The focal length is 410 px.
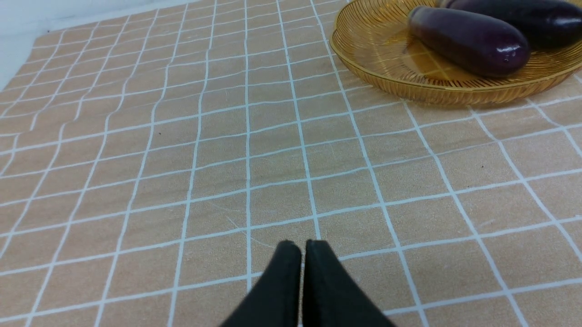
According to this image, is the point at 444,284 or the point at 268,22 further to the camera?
the point at 268,22

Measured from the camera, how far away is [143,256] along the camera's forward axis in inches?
11.21

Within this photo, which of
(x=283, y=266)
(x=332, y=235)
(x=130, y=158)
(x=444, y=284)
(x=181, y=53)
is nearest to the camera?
(x=283, y=266)

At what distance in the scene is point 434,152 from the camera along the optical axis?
313 mm

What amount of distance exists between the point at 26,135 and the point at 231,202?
10.66 inches

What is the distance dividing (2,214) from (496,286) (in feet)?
1.230

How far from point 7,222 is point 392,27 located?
0.415 meters

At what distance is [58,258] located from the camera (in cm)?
29.7

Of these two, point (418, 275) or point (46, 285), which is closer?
point (418, 275)

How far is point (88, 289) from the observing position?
0.893 feet

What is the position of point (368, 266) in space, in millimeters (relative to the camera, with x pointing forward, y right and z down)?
(248, 46, 59)

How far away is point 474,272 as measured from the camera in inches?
9.23

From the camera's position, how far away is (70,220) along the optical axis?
0.325 m

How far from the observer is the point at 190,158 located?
0.359m

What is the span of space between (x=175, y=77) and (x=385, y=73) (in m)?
0.239

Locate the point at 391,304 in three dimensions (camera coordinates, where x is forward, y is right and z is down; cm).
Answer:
(22.8, 5.5, 7.5)

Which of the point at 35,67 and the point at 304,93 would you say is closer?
the point at 304,93

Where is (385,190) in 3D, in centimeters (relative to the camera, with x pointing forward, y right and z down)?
(29.2, 6.6, 1.6)

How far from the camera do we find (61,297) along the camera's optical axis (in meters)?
0.271

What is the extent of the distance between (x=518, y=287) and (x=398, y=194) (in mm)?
93

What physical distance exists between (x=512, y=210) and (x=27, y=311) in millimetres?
319

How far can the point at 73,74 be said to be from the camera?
529 mm

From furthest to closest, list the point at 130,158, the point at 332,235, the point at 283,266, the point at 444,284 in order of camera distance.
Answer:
1. the point at 130,158
2. the point at 332,235
3. the point at 444,284
4. the point at 283,266
